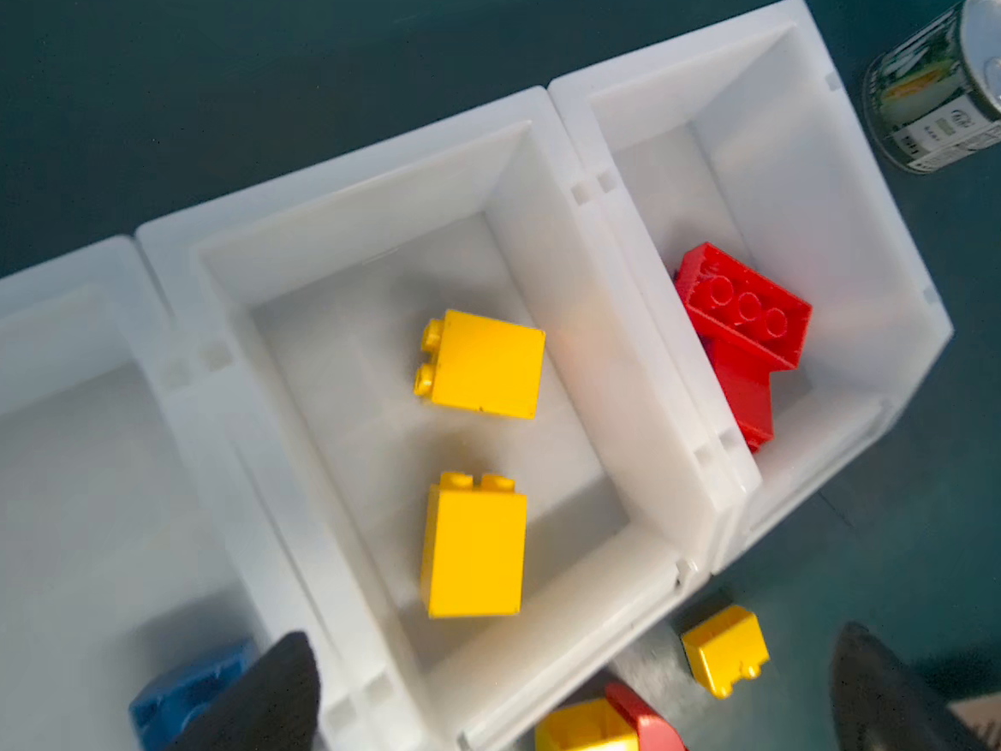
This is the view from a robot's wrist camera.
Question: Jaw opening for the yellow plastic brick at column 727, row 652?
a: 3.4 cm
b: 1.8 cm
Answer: a: 3.4 cm

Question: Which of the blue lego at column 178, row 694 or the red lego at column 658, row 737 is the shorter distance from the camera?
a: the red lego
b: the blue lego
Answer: b: the blue lego

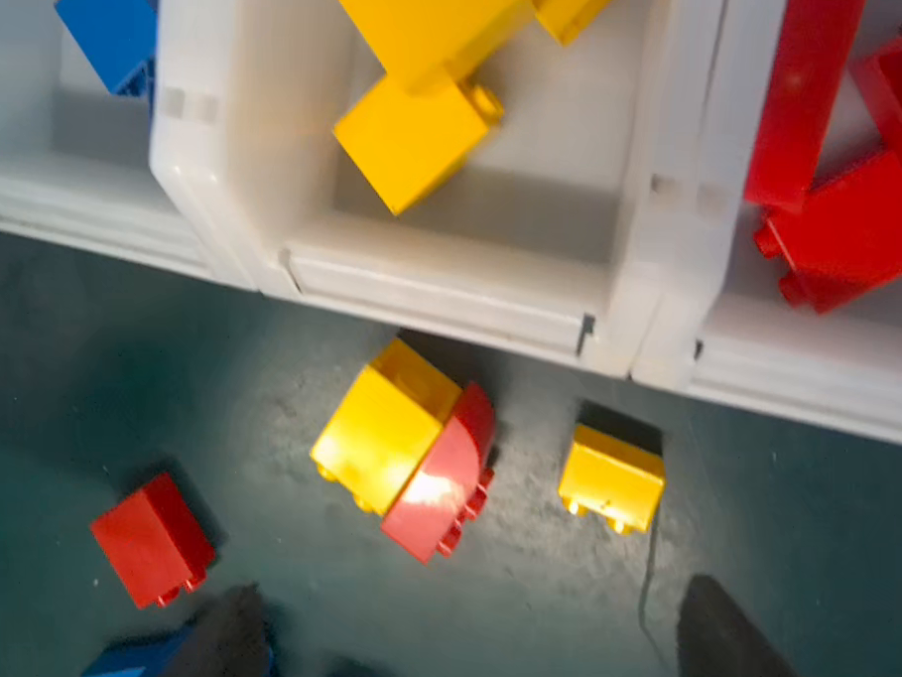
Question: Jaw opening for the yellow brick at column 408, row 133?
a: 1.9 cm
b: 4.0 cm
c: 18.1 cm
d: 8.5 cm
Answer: b: 4.0 cm

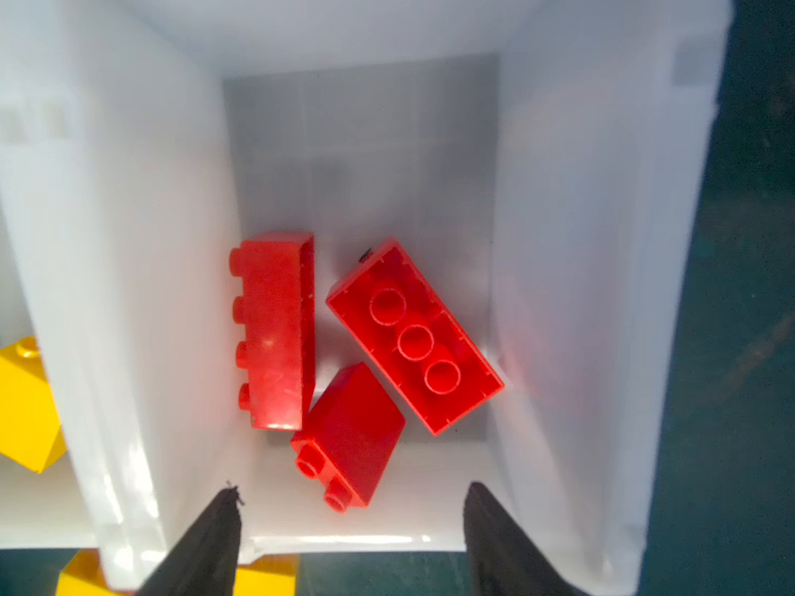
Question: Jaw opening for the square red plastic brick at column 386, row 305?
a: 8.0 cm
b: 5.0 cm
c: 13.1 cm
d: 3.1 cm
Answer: d: 3.1 cm

